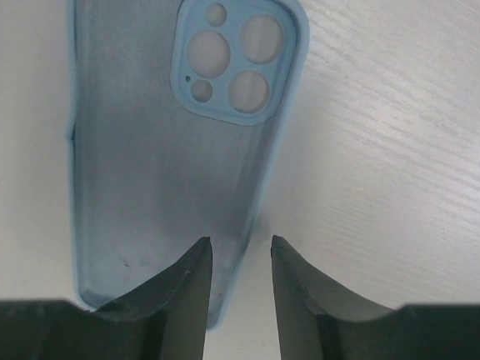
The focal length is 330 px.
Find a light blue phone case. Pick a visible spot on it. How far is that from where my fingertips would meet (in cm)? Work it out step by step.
Where the fingertips would meet: at (241, 242), depth ≈ 14.9 cm
Light blue phone case: at (170, 172), depth ≈ 14.6 cm
Forward = object depth - fingertip depth = 14.6 - 14.9 = -0.3 cm
Right of the fingertips ≈ -3.2 cm
Down from the fingertips ≈ -3.2 cm
Distance = sqrt(forward^2 + right^2 + down^2) = sqrt((-0.3)^2 + (-3.2)^2 + (-3.2)^2) = 4.5 cm
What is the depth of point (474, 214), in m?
0.149
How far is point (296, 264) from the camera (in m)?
0.105
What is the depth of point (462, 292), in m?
0.172
